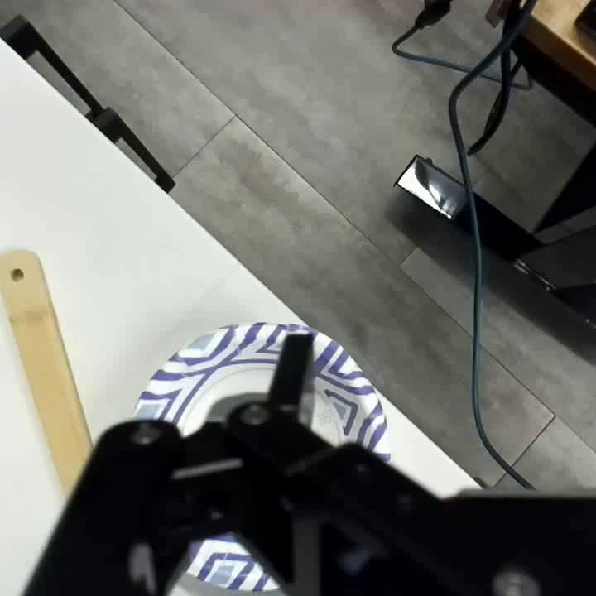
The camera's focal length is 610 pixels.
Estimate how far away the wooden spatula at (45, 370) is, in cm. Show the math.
Actual size ~ 2.7 cm
Endpoints: (25, 376), (69, 364)
Size in the image = sqrt((69 - 25)**2 + (376 - 364)**2) = 46 px
Depth = focal length * actual size / size in the image = 610 * 2.7 / 46 = 35.8 cm
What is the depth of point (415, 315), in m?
1.264
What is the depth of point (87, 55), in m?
1.247
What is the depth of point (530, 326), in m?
1.285
